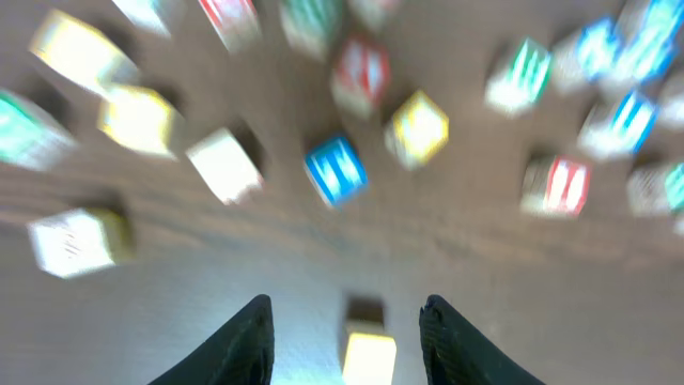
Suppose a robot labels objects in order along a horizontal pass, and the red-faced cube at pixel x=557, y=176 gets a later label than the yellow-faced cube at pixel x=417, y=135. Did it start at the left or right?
Left

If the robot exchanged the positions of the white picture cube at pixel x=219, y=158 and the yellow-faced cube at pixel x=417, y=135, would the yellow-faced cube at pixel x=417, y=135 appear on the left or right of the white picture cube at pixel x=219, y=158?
Left

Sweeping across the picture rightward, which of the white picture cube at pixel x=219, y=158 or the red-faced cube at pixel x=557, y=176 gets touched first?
The white picture cube

